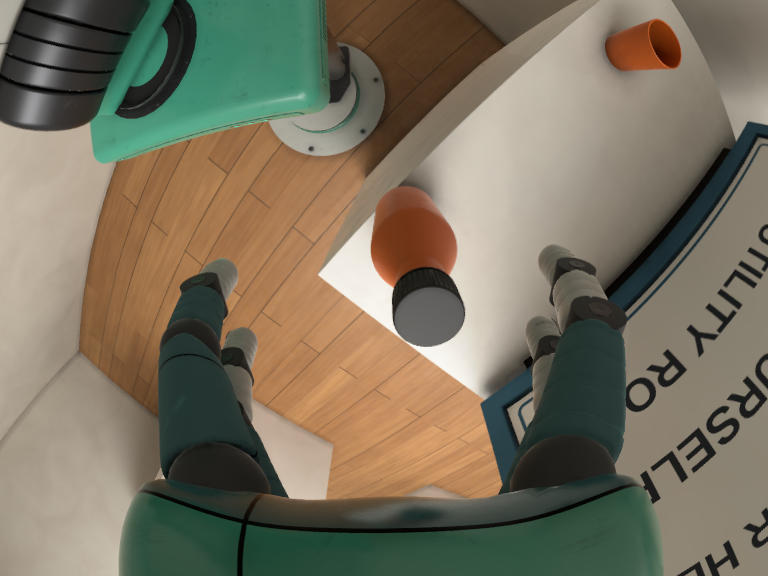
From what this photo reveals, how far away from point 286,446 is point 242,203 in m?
1.466

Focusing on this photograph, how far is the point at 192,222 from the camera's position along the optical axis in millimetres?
1309

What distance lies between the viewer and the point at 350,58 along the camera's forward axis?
0.921 metres

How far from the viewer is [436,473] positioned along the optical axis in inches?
87.88

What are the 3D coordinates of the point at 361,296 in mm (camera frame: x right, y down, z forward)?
(-29, 11, 403)

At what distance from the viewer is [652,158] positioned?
30.1 centimetres

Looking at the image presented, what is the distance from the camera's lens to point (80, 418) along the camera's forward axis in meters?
1.449

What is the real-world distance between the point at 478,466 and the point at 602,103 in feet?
8.565

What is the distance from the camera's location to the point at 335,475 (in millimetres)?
2257

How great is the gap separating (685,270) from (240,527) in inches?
19.63

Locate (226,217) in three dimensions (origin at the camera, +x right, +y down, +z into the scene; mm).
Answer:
(-730, -327, 1303)

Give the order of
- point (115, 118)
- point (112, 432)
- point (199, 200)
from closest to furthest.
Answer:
point (115, 118) < point (199, 200) < point (112, 432)

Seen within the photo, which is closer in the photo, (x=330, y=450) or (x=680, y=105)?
(x=680, y=105)

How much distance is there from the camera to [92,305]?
154.3 centimetres

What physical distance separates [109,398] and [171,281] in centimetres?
148.5

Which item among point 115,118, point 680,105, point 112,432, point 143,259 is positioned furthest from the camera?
point 112,432

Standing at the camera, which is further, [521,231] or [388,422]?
[388,422]

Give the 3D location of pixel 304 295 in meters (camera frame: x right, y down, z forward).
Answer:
(-0.385, 0.036, 1.485)

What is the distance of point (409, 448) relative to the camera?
6.725 feet

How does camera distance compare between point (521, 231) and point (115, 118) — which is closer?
point (115, 118)

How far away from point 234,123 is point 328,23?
3.710 feet

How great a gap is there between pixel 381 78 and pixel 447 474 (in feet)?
8.863

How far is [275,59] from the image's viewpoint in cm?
20.2
